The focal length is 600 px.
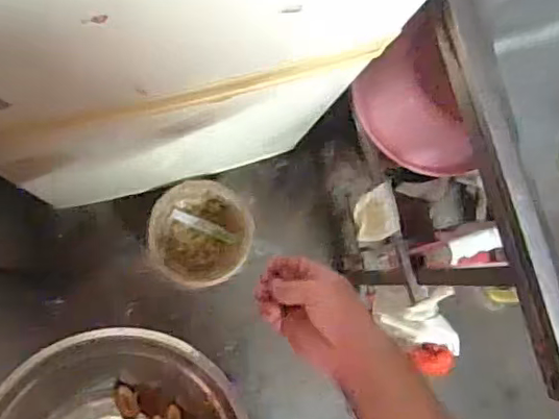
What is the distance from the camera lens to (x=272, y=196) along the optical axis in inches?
55.07

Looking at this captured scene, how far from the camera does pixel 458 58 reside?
0.65m

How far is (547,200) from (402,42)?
426mm

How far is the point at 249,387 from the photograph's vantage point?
134.9 cm

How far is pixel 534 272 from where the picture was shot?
62.5 centimetres

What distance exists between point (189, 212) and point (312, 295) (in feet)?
2.80

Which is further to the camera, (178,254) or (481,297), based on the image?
(481,297)

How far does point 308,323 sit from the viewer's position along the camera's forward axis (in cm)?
54.8

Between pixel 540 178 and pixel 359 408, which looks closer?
pixel 359 408

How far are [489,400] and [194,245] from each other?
0.83 meters

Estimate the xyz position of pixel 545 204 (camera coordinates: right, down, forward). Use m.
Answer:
(0.477, -0.008, 1.071)

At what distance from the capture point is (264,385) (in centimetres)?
134.8

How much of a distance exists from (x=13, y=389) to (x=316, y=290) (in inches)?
10.51

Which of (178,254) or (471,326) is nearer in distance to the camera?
(178,254)

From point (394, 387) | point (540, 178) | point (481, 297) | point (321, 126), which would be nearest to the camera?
point (394, 387)

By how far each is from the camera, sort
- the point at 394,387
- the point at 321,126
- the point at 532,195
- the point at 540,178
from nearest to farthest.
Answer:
the point at 394,387, the point at 532,195, the point at 540,178, the point at 321,126

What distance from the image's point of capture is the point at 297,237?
1.41 meters

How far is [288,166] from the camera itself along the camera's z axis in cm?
137.8

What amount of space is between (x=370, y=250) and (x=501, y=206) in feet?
2.12

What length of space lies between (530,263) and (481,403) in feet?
3.32

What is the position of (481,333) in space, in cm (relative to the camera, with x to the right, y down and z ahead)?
(50.6, 31.0, 149.8)

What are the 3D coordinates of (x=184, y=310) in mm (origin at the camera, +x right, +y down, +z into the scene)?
(-214, 226, 1342)

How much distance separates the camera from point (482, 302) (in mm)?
1477
